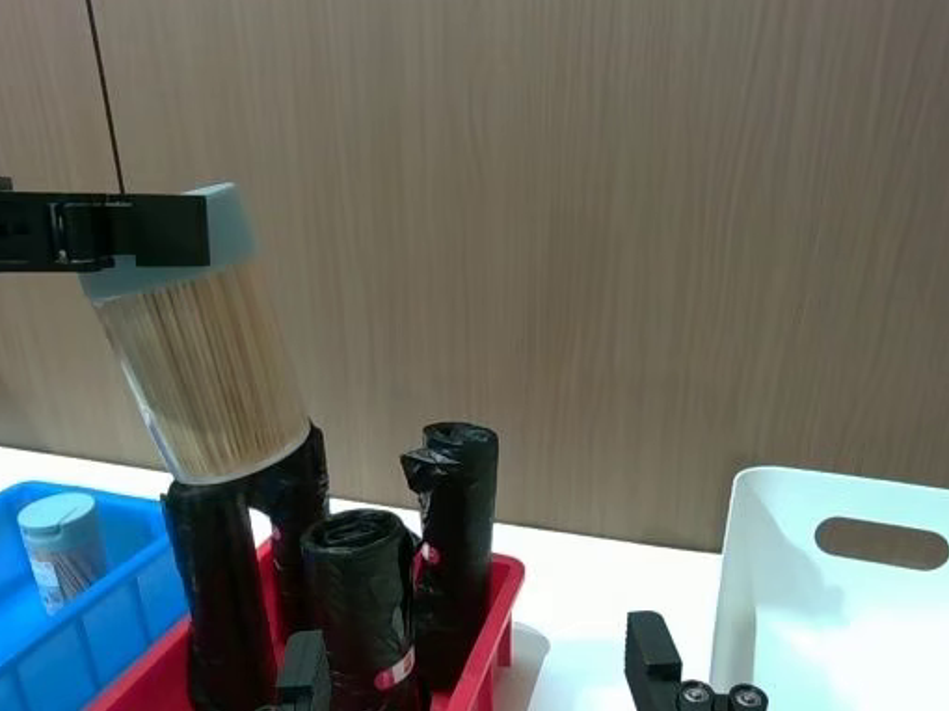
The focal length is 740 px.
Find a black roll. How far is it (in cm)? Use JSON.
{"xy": [449, 469], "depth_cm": 41.8}
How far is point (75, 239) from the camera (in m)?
0.168
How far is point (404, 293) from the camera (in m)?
0.615
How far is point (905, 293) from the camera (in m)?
0.504
